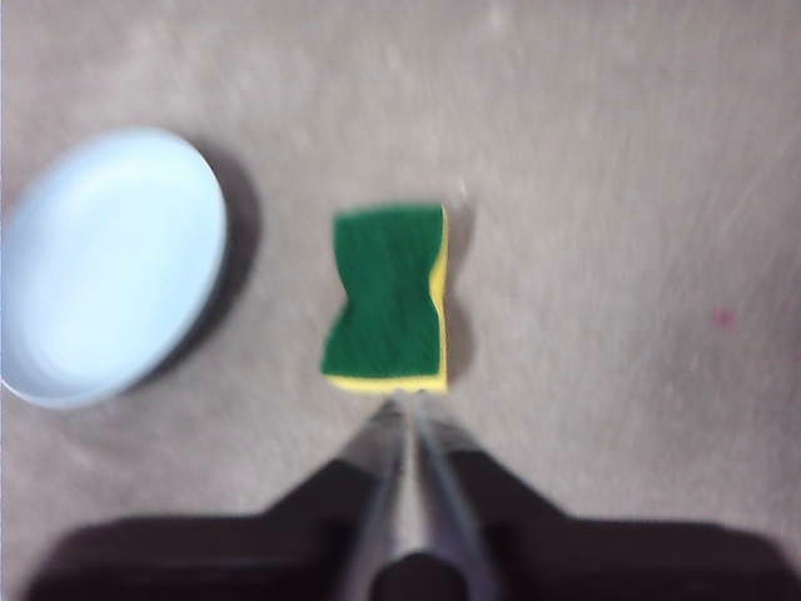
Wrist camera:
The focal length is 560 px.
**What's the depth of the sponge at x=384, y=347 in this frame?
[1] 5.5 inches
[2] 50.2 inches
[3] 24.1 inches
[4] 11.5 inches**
[4]

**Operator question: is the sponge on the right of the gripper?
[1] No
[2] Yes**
[1]

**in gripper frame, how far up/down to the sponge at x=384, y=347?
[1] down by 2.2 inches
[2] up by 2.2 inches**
[1]

